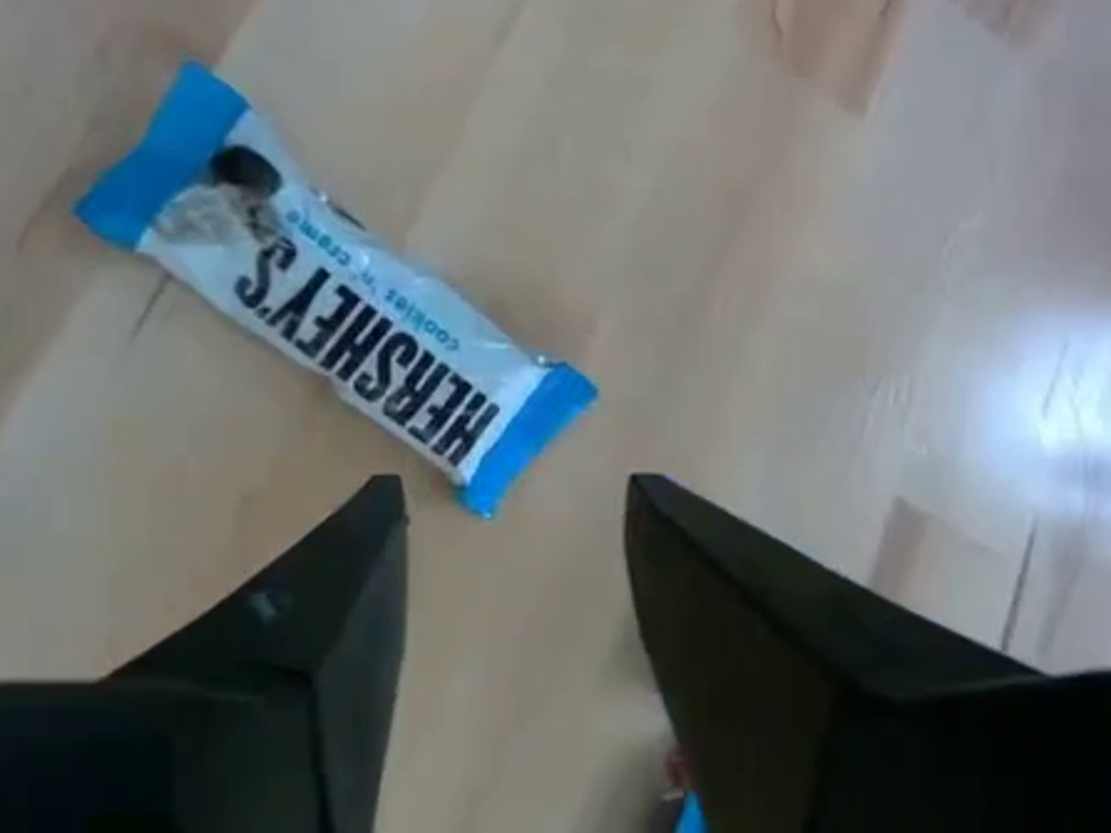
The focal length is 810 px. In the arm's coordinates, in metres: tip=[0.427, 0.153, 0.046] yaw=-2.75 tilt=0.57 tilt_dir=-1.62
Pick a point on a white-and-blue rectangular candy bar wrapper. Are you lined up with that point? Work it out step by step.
White-and-blue rectangular candy bar wrapper: at (207, 202)
Where the gripper would land: (450, 514)
Offset right in the image ~ -0.047 m
Offset up in the image ~ 0.052 m
Image right, in the arm's axes = (cos(yaw), sin(yaw)) = (cos(-2.75), sin(-2.75)) = (-0.924, -0.382)
Image up, in the arm's axes = (-sin(yaw), cos(yaw)) = (0.382, -0.924)
Move = offset right * image right + offset up * image up = -0.047 * (-0.924, -0.382) + 0.052 * (0.382, -0.924) = (0.063, -0.030) m
New position = tip + move = (0.427, 0.153) + (0.063, -0.030) = (0.490, 0.123) m
Length of the move = sqrt(0.063**2 + (-0.030)**2) = 0.070 m
Lined up (within 0.02 m)? 0.070 >= 0.02, so no
